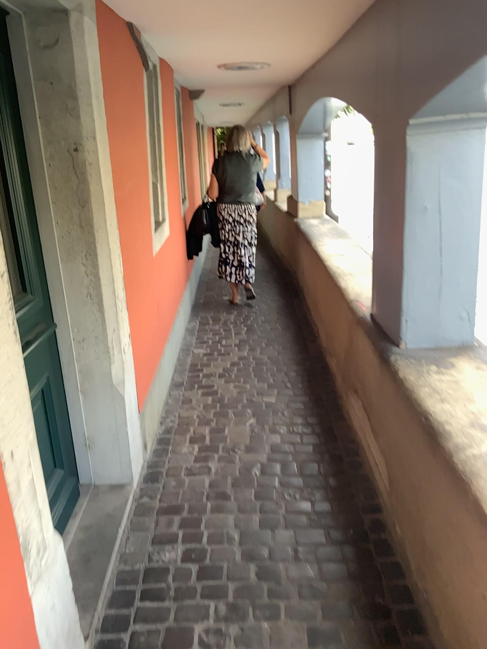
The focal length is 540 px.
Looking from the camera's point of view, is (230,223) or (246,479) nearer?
(246,479)

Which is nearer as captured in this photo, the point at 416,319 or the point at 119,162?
the point at 416,319

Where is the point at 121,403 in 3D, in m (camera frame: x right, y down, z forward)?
(-0.51, 0.36, 2.28)

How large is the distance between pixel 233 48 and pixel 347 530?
2617 millimetres

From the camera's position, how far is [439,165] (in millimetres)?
1942

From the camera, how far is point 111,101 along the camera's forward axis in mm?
2242

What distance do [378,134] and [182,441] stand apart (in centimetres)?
176

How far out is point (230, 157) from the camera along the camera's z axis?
4.82 m

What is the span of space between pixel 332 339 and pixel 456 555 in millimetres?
2179

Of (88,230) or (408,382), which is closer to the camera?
(408,382)

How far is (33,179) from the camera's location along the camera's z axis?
184cm

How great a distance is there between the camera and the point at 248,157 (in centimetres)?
486

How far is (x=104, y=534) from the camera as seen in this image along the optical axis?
2.10 m

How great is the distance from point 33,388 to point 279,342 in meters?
2.50

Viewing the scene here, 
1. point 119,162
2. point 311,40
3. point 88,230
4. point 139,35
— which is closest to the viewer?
point 88,230

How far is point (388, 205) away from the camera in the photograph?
7.38ft

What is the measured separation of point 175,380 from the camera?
11.9 feet

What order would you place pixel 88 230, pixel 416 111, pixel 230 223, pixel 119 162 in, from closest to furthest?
pixel 416 111 → pixel 88 230 → pixel 119 162 → pixel 230 223

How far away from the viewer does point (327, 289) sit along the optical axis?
358 centimetres

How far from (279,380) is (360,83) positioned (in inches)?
73.0

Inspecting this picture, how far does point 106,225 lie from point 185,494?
1.20 m

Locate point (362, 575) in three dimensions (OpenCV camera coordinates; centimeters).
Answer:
(42, 90, 188)

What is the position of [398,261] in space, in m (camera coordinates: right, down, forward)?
(0.62, -0.22, 2.15)
